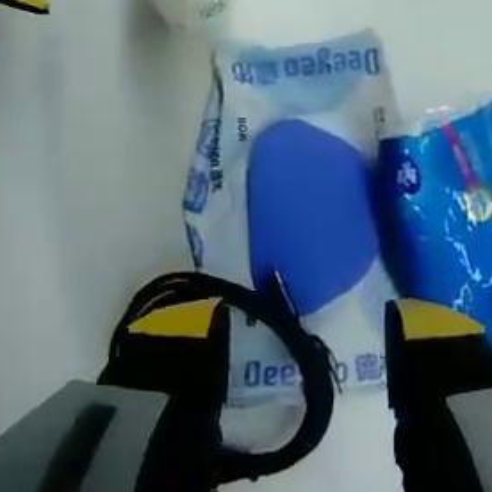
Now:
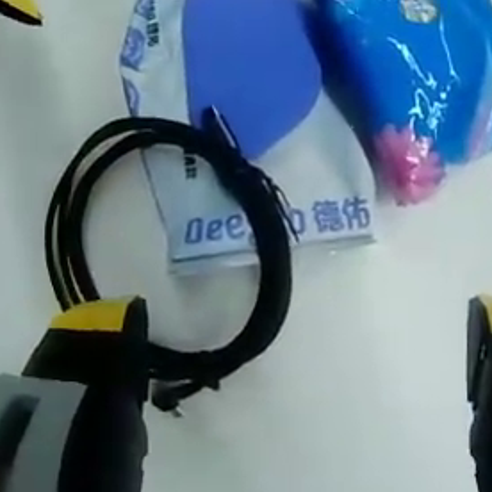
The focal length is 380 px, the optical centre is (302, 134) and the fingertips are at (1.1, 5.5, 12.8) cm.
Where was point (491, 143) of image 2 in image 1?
out of view
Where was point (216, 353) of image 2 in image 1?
[262, 454]
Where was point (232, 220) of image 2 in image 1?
[286, 369]
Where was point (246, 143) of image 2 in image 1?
[303, 303]
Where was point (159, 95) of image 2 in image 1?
[222, 244]
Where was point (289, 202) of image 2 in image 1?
[336, 358]
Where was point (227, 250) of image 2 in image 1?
[279, 392]
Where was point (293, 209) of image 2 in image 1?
[338, 363]
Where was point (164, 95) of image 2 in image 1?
[227, 245]
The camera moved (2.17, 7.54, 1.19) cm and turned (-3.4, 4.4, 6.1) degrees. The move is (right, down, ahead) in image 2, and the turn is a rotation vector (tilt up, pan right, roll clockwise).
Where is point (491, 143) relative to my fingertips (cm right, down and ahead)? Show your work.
In image 1: out of view, so can't triangulate
Estimated depth ≈ 14.9 cm
Right of the camera ≈ 8.1 cm
Down from the camera ≈ 0.4 cm
Offset = (right, down, depth) − fingertips = (8.1, 0.4, 14.9) − (1.1, 5.5, 12.8) = (7.0, -5.1, 2.1) cm
Is that point where the fingertips would close? no
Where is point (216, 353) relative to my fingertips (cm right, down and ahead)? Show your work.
In image 1: (262, 454)
Lens distortion: too large to triangulate
Estimated depth ≈ 15.8 cm
Right of the camera ≈ -4.1 cm
Down from the camera ≈ 10.6 cm
Offset = (right, down, depth) − fingertips = (-4.1, 10.6, 15.8) − (1.1, 5.5, 12.8) = (-5.2, 5.1, 3.0) cm
Is that point where the fingertips would close? no
